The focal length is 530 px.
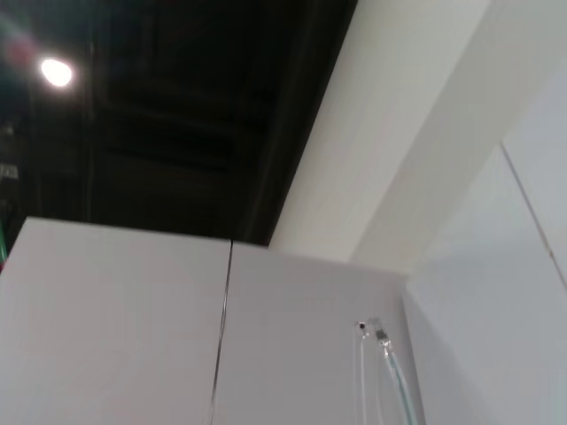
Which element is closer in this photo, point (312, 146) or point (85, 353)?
point (85, 353)

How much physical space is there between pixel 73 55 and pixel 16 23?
0.292 m

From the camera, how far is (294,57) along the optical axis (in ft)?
7.268

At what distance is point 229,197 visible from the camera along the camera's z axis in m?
3.130

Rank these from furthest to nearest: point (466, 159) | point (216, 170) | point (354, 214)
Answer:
point (216, 170)
point (354, 214)
point (466, 159)

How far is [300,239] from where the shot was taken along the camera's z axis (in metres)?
2.192

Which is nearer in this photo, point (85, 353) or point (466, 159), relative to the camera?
point (85, 353)

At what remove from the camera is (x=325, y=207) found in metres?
1.893

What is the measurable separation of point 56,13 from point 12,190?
1261 mm

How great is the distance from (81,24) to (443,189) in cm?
210.6

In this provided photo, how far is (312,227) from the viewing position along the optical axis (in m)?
2.039

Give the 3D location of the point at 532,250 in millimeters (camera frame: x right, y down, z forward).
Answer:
(294, 44, 654)

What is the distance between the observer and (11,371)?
76.1 centimetres

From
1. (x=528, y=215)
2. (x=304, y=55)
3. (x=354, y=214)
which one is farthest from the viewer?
(x=304, y=55)

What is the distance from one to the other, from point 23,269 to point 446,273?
2.214 feet

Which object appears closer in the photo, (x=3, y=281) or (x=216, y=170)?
(x=3, y=281)

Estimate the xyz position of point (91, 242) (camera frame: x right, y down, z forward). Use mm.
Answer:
(-337, 48, 919)

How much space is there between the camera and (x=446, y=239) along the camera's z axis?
2.876ft

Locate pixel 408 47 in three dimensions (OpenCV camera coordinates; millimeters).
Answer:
(300, -419, 1358)

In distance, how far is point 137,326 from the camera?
0.841m

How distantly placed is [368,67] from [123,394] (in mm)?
1243

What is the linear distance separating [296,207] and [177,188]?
1019 millimetres

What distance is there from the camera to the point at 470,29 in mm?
1052
